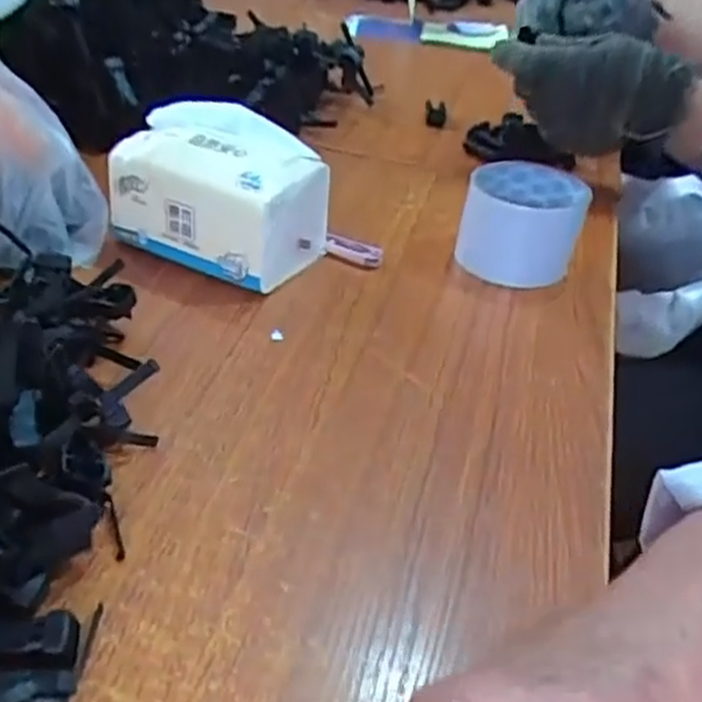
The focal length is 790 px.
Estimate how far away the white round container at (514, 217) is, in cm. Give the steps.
Opposite edges: (536, 164), (508, 288)
True size ≈ 9.6 cm
Size in pixels = √((536 - 508)² + (288 - 164)²) = 127 px
Depth = focal length × true size / size in pixels = 790 × 9.6 / 127 = 59.7 cm
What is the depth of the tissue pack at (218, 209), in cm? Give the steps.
Opposite edges: (108, 197), (329, 197)
True size ≈ 16.0 cm
Size in pixels = 329 - 108 = 221 px
Depth = focal length × true size / size in pixels = 790 × 16.0 / 221 = 57.2 cm
